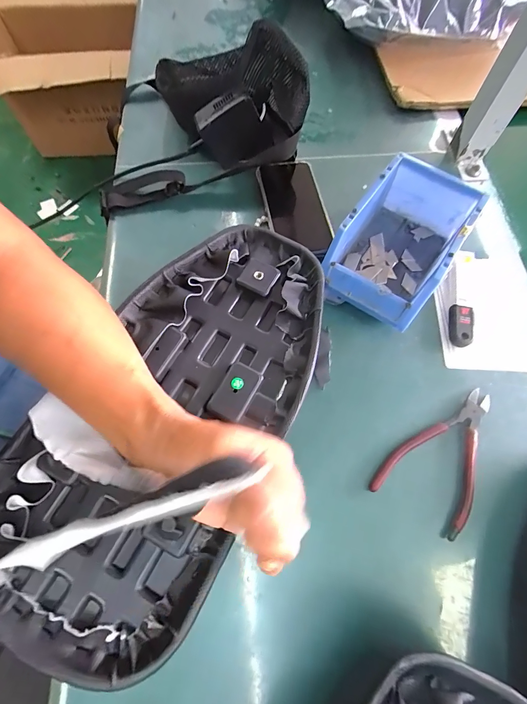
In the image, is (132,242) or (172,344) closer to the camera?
(172,344)

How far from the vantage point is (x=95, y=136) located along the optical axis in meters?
1.502

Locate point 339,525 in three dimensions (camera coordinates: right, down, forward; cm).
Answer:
(7.7, 17.6, 34.2)

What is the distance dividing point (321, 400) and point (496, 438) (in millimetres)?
199

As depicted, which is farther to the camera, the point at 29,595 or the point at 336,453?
the point at 336,453

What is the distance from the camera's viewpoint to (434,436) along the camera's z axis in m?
0.348

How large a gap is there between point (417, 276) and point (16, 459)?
46.5 cm

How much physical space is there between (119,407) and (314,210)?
0.502 metres

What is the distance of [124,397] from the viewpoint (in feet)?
0.733

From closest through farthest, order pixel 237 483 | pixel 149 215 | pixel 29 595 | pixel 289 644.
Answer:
pixel 237 483 < pixel 29 595 < pixel 289 644 < pixel 149 215

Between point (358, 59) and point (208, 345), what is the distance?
66.9cm

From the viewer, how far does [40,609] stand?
0.230m

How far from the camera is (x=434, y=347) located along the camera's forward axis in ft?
1.300

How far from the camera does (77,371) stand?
229 mm

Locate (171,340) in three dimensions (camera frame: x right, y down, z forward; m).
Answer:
(-0.082, -0.010, 0.299)

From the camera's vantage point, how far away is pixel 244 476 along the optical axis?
167 mm

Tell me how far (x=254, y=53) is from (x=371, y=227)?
265 mm

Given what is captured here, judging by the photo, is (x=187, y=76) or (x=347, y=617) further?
(x=187, y=76)

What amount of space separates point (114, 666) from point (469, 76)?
3.663ft

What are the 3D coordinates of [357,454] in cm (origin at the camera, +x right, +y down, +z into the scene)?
(9.7, 10.6, 34.8)

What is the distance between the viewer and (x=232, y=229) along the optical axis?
352mm

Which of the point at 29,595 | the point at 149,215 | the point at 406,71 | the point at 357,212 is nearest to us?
the point at 29,595

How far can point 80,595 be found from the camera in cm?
23.4
